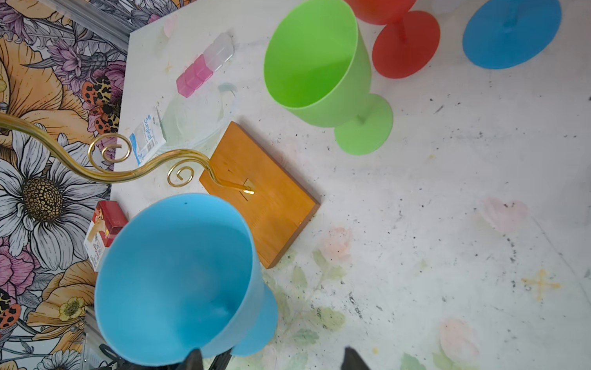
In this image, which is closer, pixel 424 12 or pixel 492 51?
pixel 492 51

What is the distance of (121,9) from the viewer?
66.6cm

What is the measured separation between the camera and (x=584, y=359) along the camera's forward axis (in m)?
0.242

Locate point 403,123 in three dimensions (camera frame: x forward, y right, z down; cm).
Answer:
(34.1, 12.9, -6.7)

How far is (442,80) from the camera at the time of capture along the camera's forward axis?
0.327 meters

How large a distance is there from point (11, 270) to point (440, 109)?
0.869 m

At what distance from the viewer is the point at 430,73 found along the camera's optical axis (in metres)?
0.335

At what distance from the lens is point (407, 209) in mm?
325

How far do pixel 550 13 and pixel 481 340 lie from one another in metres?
0.303

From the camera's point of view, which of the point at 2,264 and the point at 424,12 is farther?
the point at 2,264

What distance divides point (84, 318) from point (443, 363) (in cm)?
84.0

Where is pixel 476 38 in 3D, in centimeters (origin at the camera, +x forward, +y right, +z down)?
(31.6, 19.2, -14.4)

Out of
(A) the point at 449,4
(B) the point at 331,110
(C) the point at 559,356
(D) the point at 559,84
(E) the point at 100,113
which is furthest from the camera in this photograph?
(E) the point at 100,113

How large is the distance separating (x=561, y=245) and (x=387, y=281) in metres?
0.157

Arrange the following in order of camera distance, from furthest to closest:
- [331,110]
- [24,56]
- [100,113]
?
[100,113]
[24,56]
[331,110]

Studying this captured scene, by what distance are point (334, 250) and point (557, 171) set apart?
0.756 feet

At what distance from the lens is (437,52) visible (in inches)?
13.17

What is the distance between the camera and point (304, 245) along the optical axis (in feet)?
1.258

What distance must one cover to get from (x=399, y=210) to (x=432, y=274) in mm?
75

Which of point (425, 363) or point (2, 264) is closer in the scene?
point (425, 363)

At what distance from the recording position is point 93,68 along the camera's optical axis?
0.690 m

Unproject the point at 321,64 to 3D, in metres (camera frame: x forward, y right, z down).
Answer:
(0.277, 0.024, -0.110)

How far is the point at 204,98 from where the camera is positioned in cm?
53.0
